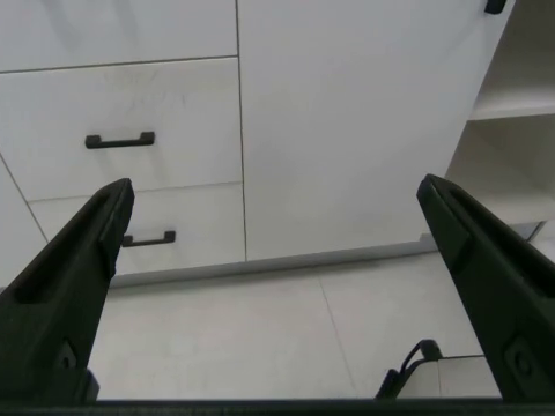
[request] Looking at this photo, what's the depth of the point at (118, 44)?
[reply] 48.9 cm
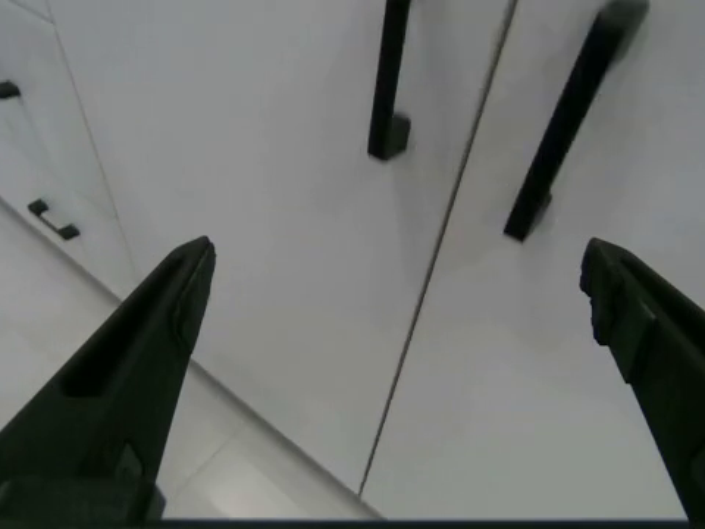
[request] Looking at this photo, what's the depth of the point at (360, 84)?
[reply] 25.2 cm
